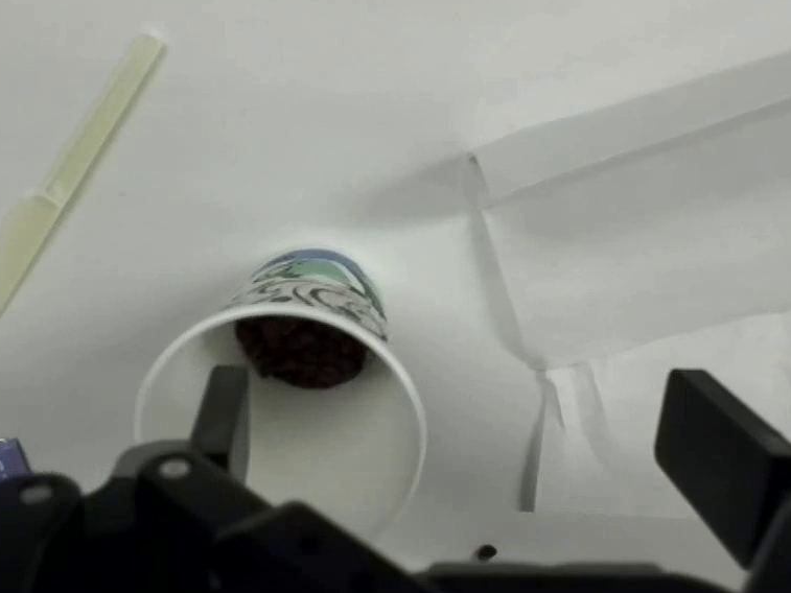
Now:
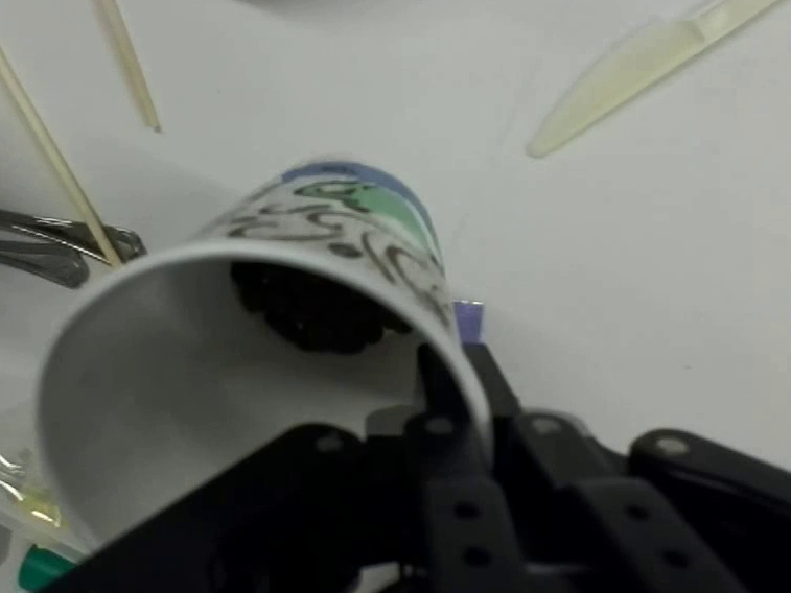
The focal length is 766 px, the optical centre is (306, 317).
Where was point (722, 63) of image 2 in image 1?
[80, 217]
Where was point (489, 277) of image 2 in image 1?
[11, 415]
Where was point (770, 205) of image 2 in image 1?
[167, 305]
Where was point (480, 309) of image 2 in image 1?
[14, 442]
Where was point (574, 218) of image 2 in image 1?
[44, 354]
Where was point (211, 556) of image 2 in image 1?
on the gripper
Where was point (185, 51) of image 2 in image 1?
out of view
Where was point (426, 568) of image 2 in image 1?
on the gripper
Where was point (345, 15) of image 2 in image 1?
out of view
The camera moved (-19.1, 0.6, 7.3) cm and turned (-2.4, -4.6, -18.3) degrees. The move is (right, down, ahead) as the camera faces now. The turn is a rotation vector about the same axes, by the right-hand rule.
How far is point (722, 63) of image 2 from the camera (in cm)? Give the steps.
In image 1: (80, 217)
Lens distortion: small
Corrected for the turn = (80, 217) rotated by (2.4, 4.6, 18.3) degrees = (190, 131)
Parallax in x = 190 - 722 = -532 px
Pixels from centre = 190 - 306 = -116 px
Depth = (focal length × move right - pixels from centre × move ahead) / parallax = (766 × (-19.1) - (-116) × 7.3) / (-532) = (-14630.6 - (-846.8)) / (-532) = -13783.8 / (-532) = 25.9 cm
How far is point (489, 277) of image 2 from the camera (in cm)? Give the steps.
In image 1: (11, 415)
Lens distortion: small
Corrected for the turn = (11, 415) rotated by (2.4, 4.6, 18.3) degrees = (69, 296)
Parallax in x = 69 - 489 = -420 px
Pixels from centre = 69 - 306 = -237 px
Depth = (focal length × move right - pixels from centre × move ahead) / parallax = (766 × (-19.1) - (-237) × 7.3) / (-420) = (-14630.6 - (-1730.1)) / (-420) = -12900.5 / (-420) = 30.7 cm
